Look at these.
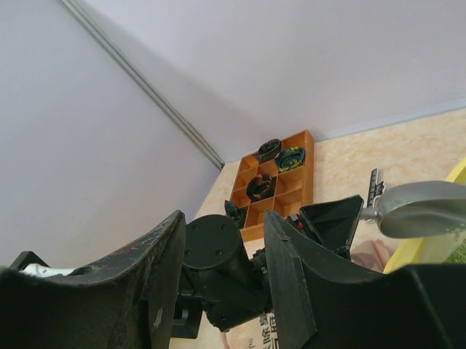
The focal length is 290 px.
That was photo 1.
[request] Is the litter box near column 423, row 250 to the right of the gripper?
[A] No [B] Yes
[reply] [B]
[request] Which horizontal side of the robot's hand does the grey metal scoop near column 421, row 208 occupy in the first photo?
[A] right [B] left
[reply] [A]
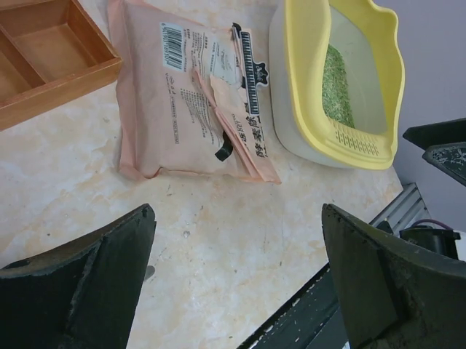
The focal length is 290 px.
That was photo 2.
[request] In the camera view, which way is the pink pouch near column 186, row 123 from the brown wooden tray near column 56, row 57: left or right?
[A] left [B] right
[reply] [B]
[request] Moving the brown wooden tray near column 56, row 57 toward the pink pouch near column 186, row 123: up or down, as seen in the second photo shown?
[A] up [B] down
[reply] [B]
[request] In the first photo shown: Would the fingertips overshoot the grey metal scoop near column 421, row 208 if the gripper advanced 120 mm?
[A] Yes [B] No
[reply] [A]
